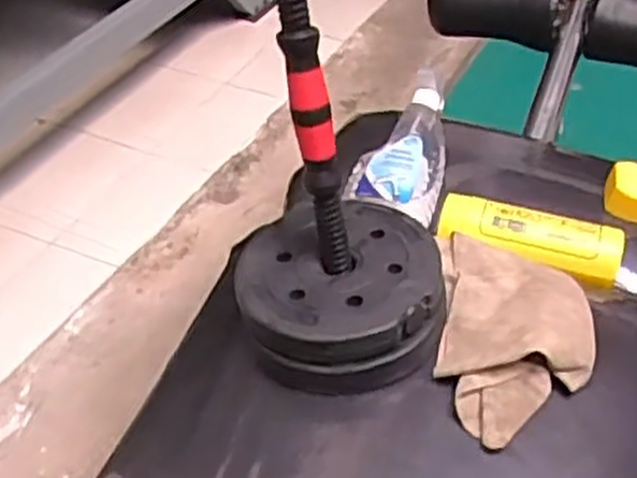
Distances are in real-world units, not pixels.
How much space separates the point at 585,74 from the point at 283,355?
143.1cm

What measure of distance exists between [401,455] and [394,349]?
3.18 inches

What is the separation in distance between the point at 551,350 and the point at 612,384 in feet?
0.393

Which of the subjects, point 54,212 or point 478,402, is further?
point 54,212

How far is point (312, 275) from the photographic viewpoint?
28.41 inches

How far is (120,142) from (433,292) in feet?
5.814

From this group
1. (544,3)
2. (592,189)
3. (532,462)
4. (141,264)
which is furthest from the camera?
(141,264)

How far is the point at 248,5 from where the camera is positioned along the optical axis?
8.603 ft

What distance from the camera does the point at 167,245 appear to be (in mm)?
1704

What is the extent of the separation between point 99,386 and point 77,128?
1.089 m

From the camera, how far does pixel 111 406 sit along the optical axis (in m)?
1.452

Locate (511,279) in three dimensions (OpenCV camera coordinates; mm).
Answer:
(176, 37, 760)

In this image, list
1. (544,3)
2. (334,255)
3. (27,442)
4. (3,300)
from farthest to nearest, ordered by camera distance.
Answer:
(3,300), (27,442), (544,3), (334,255)

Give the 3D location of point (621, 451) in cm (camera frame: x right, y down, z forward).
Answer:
(24.6, 17.2, 68.1)

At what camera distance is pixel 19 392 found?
1464mm

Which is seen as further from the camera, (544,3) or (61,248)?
(61,248)

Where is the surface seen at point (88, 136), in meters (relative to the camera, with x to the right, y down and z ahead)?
(-0.609, -0.278, 2.349)

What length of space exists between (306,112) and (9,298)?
5.081 ft

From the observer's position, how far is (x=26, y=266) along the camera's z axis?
2.071 metres

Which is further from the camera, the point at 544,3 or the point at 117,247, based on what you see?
the point at 117,247

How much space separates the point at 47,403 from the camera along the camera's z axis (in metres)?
1.446

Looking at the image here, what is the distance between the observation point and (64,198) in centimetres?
221.3

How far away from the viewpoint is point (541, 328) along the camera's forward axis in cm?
66.9
